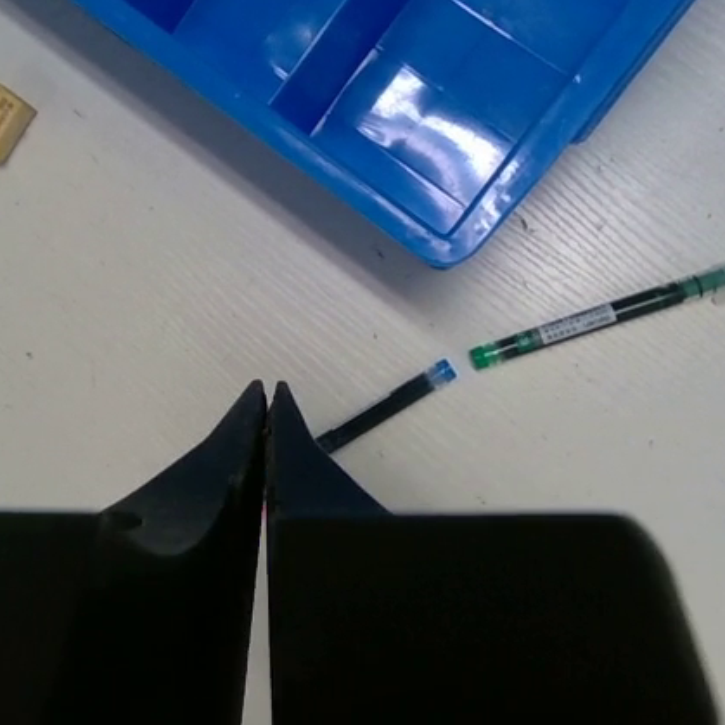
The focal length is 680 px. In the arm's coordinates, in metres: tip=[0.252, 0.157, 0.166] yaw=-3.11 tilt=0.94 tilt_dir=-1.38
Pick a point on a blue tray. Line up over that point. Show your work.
Blue tray: at (421, 47)
Going straight down, the gripper lands at: (355, 370)
Gap right in the picture: about 0.029 m
Gap up in the picture: about 0.138 m
Picture right, in the arm's axes = (cos(yaw), sin(yaw)) = (cos(-3.11), sin(-3.11)) = (-1.000, -0.032)
Picture up, in the arm's axes = (-sin(yaw), cos(yaw)) = (0.032, -1.000)
Move = gap right * picture right + gap up * picture up = 0.029 * (-1.000, -0.032) + 0.138 * (0.032, -1.000) = (-0.025, -0.139) m
Target = tip + move = (0.252, 0.157) + (-0.025, -0.139) = (0.227, 0.018) m
Distance to move = sqrt((-0.025)^2 + (-0.139)^2) = 0.141 m
Lined up already (within 0.02 m)? 0.141 >= 0.02, so no
